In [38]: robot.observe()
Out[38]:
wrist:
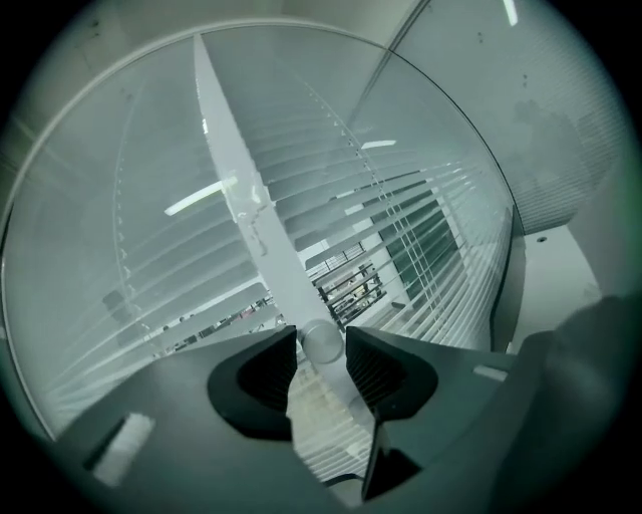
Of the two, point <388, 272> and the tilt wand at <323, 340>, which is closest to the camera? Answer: tilt wand at <323, 340>
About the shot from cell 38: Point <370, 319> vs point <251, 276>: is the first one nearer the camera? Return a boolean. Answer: False
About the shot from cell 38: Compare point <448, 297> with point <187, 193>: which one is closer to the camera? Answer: point <187, 193>
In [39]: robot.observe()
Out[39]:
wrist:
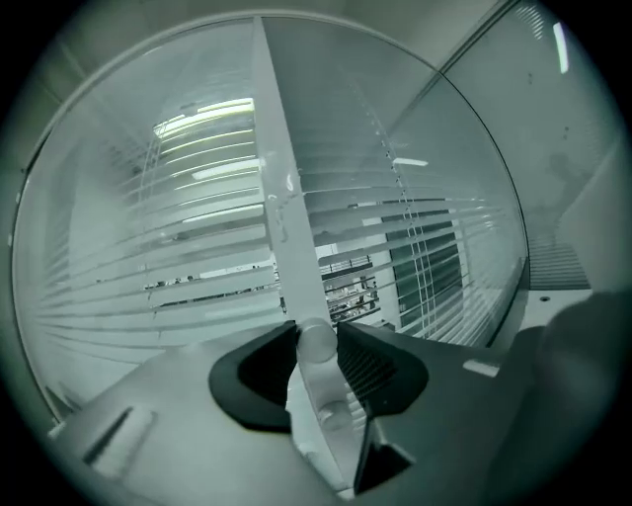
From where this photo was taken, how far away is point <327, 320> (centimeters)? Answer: 11.3
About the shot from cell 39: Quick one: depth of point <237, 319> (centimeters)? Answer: 13.5
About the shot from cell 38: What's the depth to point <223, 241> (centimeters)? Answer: 14.3
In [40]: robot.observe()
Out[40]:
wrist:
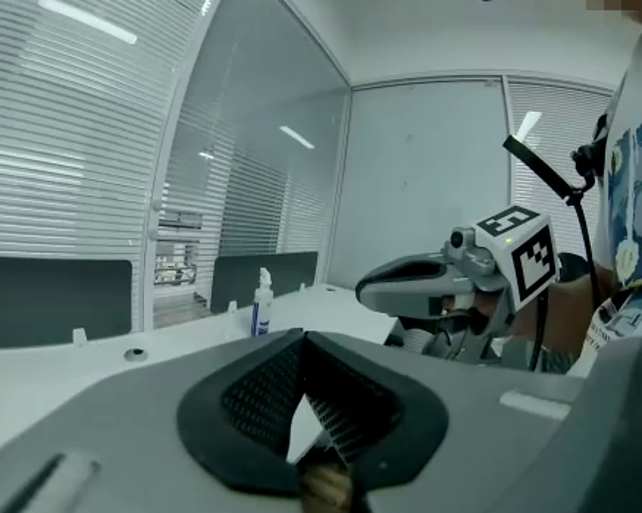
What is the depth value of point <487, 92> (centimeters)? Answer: 113.4
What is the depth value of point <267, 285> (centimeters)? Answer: 78.6
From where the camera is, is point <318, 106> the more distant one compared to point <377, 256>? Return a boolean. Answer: False
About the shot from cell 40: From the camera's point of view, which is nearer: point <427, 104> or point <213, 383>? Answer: point <213, 383>
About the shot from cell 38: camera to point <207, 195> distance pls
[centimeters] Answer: 14.3
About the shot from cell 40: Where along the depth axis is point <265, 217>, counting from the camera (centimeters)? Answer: 107.9
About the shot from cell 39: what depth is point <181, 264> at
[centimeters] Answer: 12.9
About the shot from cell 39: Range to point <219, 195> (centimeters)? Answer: 14.5
